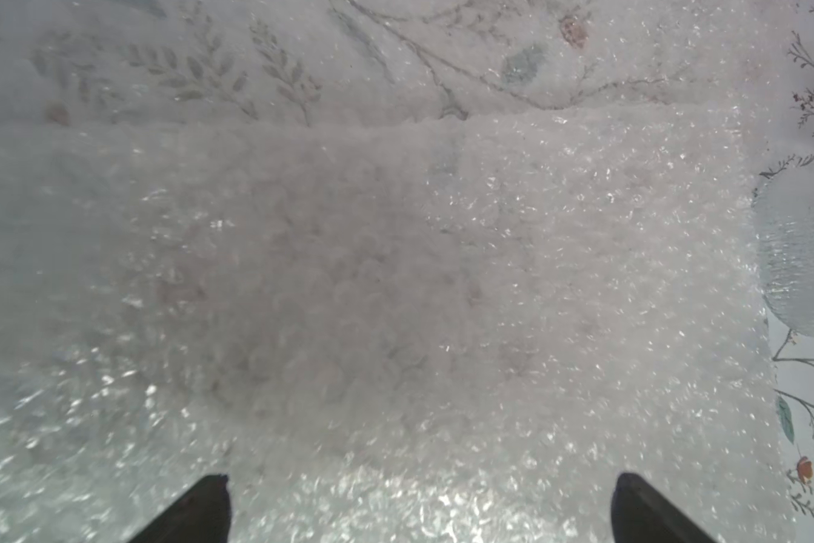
Is the separation between the bubble wrap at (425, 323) and the tool tip below 10 cm?
(A) Yes
(B) No
(A)
